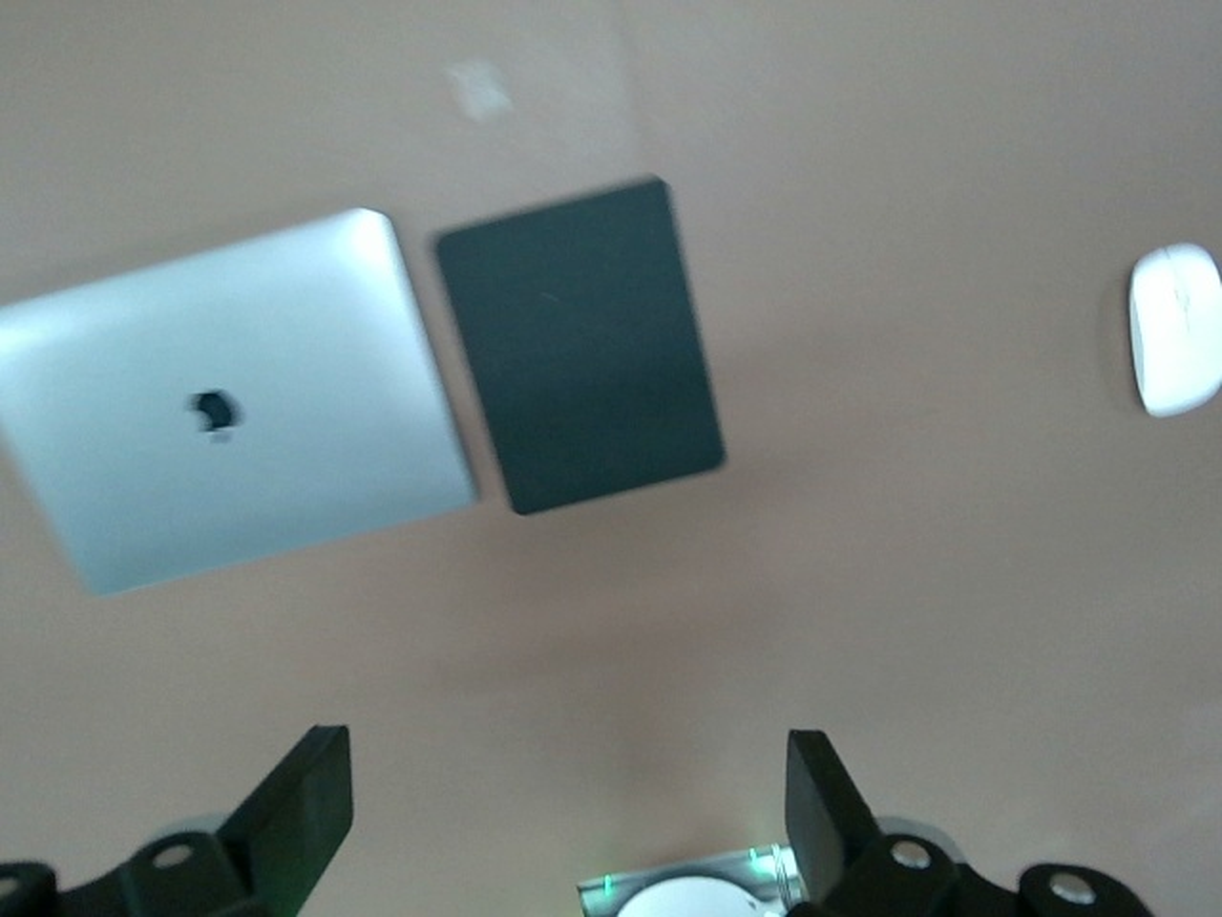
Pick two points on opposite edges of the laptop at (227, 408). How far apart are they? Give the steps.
Real size ≈ 30.8 cm
Endpoints: (18, 467), (431, 352)
Apparent size = √((431 - 18)² + (467 - 352)²) = 429 px
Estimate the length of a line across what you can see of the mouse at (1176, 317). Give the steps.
Real size ≈ 12.0 cm
Endpoints: (1176, 245), (1176, 413)
Apparent size = 413 - 245 = 168 px
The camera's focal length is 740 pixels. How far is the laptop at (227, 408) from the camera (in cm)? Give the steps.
Distance = focal length · real size / apparent size = 740 · 30.8 / 429 = 53.1 cm
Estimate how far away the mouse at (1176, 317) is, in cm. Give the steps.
Distance = focal length · real size / apparent size = 740 · 12.0 / 168 = 52.9 cm
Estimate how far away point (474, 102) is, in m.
0.464
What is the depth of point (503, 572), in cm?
56.4
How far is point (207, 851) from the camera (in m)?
0.106
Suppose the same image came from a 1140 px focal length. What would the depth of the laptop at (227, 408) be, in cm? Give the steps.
Distance = focal length · real size / apparent size = 1140 · 30.8 / 429 = 81.8 cm
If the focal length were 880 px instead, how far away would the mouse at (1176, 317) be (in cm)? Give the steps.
Distance = focal length · real size / apparent size = 880 · 12.0 / 168 = 62.9 cm
